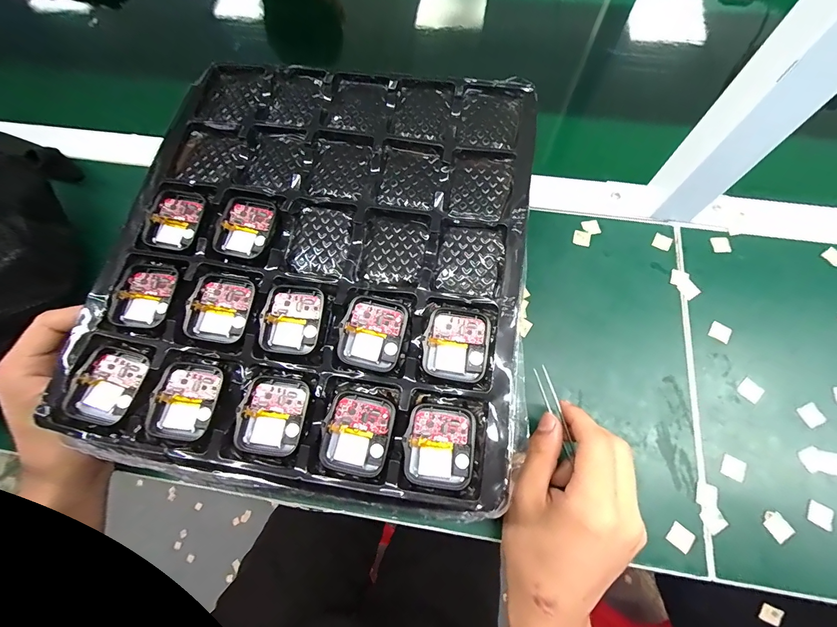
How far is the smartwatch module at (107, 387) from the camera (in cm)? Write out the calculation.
Opposite edges: (127, 350), (88, 422)
True size ≈ 4.8 cm
Apparent size = √((127 - 88)² + (422 - 350)²) = 82 px
Focal length ≈ 360 px
Depth = focal length · true size / apparent size = 360 · 4.8 / 82 = 21.1 cm
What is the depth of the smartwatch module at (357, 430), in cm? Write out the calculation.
Opposite edges: (363, 395), (346, 474)
True size ≈ 4.5 cm
Apparent size = √((363 - 346)² + (474 - 395)²) = 81 px
Depth = focal length · true size / apparent size = 360 · 4.5 / 81 = 20.0 cm
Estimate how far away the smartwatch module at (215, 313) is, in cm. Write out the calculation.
Opposite edges: (186, 308), (251, 308)
True size ≈ 4.0 cm
Apparent size = 251 - 186 = 65 px
Depth = focal length · true size / apparent size = 360 · 4.0 / 65 = 22.2 cm
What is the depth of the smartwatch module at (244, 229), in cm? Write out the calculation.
Opposite edges: (252, 200), (235, 257)
True size ≈ 3.9 cm
Apparent size = √((252 - 235)² + (257 - 200)²) = 59 px
Depth = focal length · true size / apparent size = 360 · 3.9 / 59 = 23.8 cm
